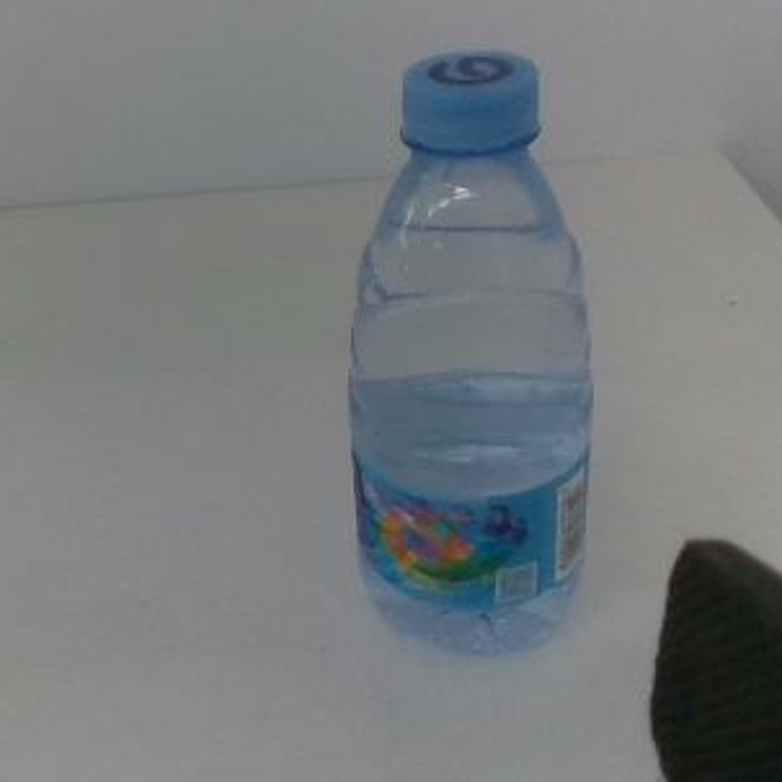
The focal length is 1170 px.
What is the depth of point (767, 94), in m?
0.60
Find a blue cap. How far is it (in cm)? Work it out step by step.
Location: (468, 89)
Edges: (403, 101), (538, 101)
Apparent span = 538 − 403 = 135 px
Real span ≈ 2.9 cm
Depth = focal length × real span ÷ apparent span = 1170 × 2.9 ÷ 135 = 25.1 cm
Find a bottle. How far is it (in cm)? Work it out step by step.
Location: (468, 321)
Edges: (352, 352), (587, 352)
Apparent span = 587 − 352 = 235 px
Real span ≈ 5.8 cm
Depth = focal length × real span ÷ apparent span = 1170 × 5.8 ÷ 235 = 28.9 cm
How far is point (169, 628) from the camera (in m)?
0.35
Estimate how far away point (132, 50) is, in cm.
60.5
